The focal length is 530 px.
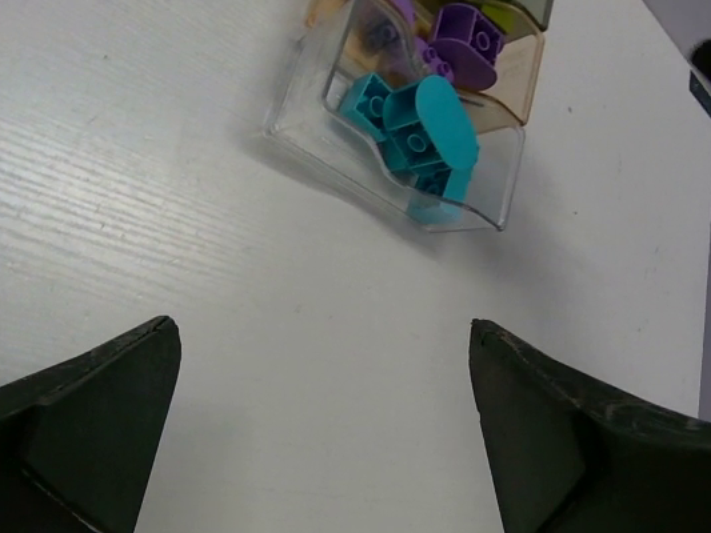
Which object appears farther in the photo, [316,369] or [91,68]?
[316,369]

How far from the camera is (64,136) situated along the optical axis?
0.25 m

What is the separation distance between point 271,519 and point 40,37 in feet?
0.94

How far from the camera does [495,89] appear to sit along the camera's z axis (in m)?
0.41

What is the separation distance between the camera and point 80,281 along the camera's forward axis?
0.826ft

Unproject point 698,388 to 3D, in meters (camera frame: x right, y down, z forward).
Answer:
(0.465, 0.166, 0.714)

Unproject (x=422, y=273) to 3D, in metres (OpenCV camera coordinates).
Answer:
(0.050, 0.006, 0.397)

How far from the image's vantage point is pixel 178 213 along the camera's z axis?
0.28 m

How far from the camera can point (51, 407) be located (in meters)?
0.08

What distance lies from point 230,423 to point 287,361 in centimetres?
5.0

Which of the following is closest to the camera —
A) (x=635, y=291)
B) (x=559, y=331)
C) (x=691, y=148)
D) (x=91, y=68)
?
(x=91, y=68)

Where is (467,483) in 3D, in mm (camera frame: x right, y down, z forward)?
(90, 173, 418)

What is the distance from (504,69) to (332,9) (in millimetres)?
159

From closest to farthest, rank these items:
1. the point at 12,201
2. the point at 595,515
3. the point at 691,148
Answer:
1. the point at 595,515
2. the point at 12,201
3. the point at 691,148

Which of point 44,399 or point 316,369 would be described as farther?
point 316,369

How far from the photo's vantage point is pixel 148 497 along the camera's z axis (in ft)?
0.88

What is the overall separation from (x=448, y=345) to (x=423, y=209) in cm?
11.5

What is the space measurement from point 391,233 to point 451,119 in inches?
3.54

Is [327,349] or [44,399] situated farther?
[327,349]

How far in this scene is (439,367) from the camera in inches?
15.90

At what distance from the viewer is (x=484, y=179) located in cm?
38.1

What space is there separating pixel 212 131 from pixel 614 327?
0.48 metres

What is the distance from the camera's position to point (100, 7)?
0.863ft
